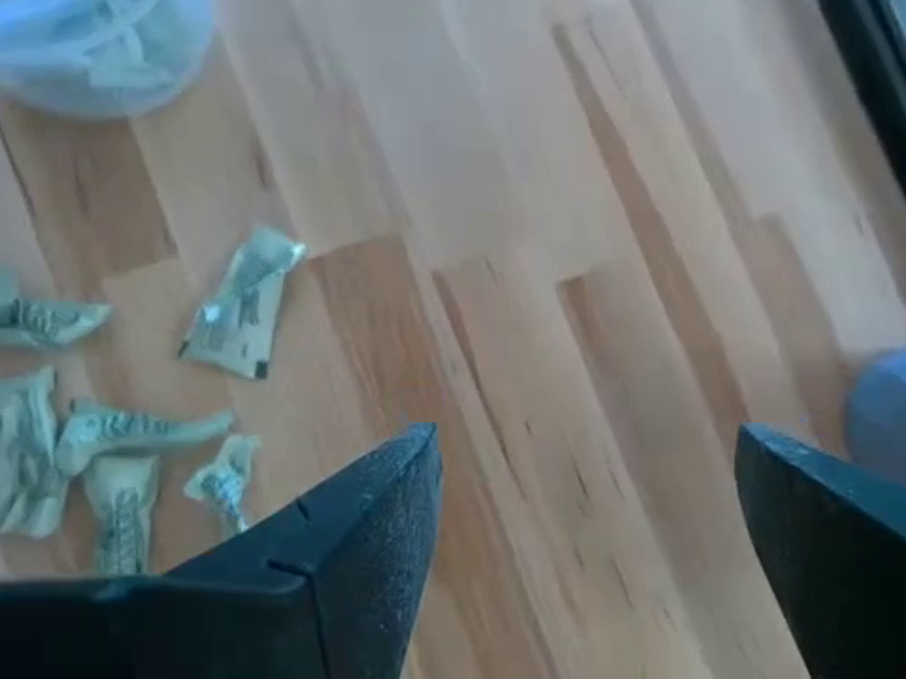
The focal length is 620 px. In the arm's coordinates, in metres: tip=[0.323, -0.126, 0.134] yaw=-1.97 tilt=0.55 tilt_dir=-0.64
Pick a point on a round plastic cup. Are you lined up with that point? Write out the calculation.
Round plastic cup: at (95, 59)
Going straight down, the gripper lands at: (506, 445)
Offset right in the picture ≈ -0.146 m
Offset up in the picture ≈ 0.128 m
Picture right, in the arm's axes = (cos(yaw), sin(yaw)) = (cos(-1.97), sin(-1.97)) = (-0.389, -0.921)
Picture up, in the arm's axes = (-sin(yaw), cos(yaw)) = (0.921, -0.389)
Move = offset right × picture right + offset up × picture up = -0.146 × (-0.389, -0.921) + 0.128 × (0.921, -0.389) = (0.175, 0.085) m
Target = tip + move = (0.323, -0.126) + (0.175, 0.085) = (0.498, -0.041) m
Length of the move = √(0.175² + 0.085²) = 0.195 m
Lined up (within 0.02 m)? 0.195 ≥ 0.02, so no
